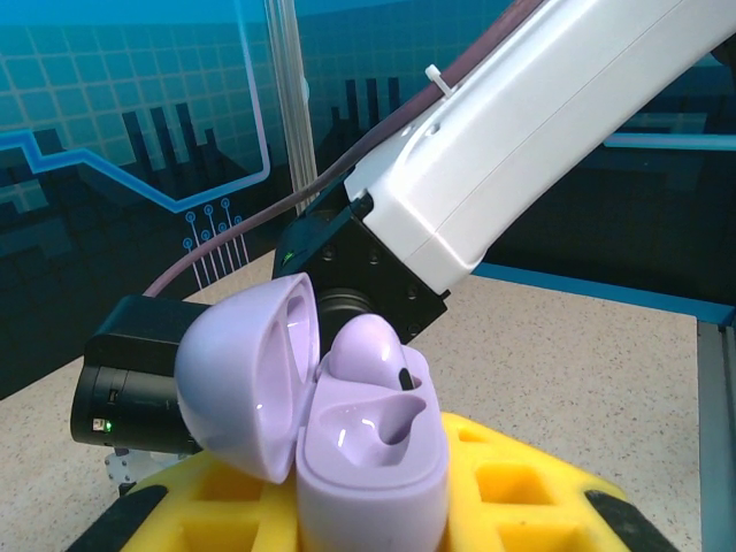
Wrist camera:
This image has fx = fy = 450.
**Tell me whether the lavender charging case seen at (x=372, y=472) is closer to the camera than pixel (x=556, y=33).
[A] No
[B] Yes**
B

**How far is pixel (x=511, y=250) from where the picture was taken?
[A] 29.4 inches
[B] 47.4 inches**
A

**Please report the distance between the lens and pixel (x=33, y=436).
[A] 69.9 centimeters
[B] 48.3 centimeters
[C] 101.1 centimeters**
B

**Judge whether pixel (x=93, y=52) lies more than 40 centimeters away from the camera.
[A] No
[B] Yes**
B

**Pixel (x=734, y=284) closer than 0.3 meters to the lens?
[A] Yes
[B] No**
B

